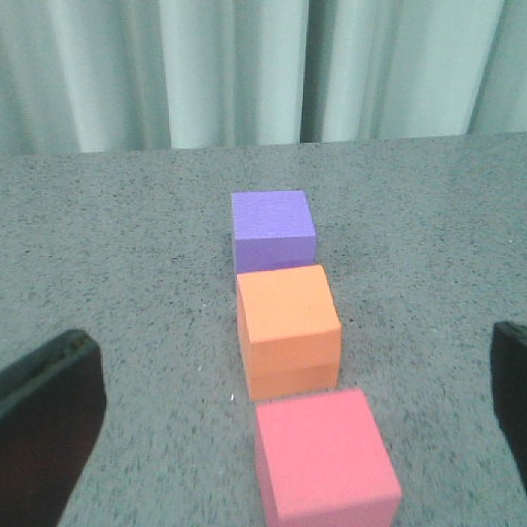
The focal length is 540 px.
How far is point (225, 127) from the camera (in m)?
0.614
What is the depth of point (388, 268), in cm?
45.8
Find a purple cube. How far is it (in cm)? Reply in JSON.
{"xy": [273, 225], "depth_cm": 39.9}
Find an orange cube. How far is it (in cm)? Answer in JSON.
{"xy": [290, 329], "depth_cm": 31.9}
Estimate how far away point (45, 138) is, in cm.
59.7
